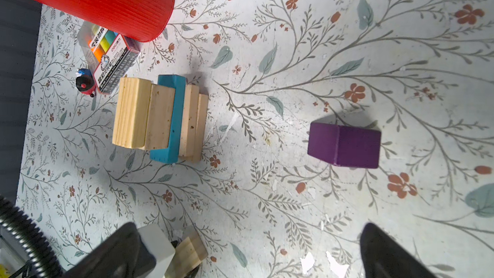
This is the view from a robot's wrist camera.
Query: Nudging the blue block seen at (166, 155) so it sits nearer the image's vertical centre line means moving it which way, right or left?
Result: right
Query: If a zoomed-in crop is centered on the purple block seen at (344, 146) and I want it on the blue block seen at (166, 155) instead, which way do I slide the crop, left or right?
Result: left
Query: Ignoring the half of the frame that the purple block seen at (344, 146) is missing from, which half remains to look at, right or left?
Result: right
